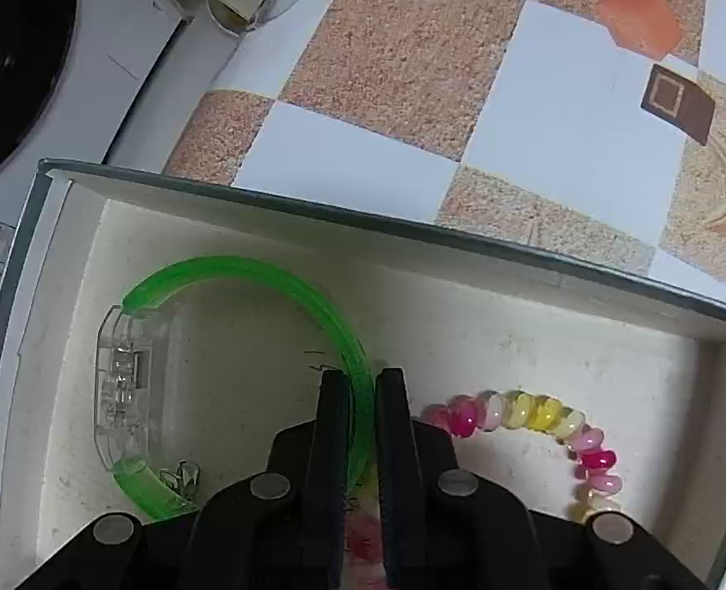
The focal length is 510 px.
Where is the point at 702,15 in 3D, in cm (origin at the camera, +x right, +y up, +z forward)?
(12.3, 9.7, 13.0)

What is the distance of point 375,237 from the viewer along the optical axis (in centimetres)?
11.5

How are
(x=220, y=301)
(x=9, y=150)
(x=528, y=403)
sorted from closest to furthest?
(x=528, y=403) < (x=220, y=301) < (x=9, y=150)

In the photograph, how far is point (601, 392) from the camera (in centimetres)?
12.2

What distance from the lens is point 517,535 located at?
0.066 metres

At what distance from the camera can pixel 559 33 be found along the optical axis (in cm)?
14.0

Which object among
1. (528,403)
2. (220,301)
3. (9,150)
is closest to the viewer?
(528,403)

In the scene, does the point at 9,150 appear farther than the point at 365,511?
Yes

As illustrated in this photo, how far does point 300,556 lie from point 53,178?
0.446ft

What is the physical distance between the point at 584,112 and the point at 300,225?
0.092 meters

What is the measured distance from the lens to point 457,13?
0.148 meters

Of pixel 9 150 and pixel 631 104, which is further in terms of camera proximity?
pixel 9 150

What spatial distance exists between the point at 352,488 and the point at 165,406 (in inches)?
2.46

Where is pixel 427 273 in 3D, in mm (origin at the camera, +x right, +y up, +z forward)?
(17, 6, 133)

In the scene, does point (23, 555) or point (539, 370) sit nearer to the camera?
point (539, 370)

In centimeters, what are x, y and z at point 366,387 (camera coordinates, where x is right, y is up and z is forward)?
(0.1, -2.3, 12.7)

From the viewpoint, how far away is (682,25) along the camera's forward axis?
131 millimetres

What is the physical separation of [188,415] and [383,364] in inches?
2.40

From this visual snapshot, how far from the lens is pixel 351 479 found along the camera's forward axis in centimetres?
12.7

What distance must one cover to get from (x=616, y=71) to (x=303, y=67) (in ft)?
0.341

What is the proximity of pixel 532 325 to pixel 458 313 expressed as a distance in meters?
0.020

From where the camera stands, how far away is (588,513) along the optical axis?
0.117 metres

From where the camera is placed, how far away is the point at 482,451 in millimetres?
126
